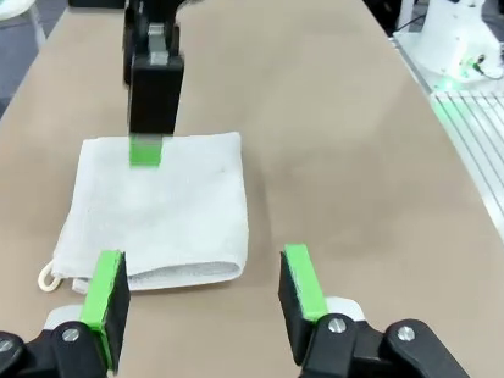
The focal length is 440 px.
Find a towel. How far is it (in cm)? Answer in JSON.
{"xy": [176, 216], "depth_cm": 43.4}
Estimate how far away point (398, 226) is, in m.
0.40
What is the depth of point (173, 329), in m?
0.34
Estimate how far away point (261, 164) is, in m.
0.48
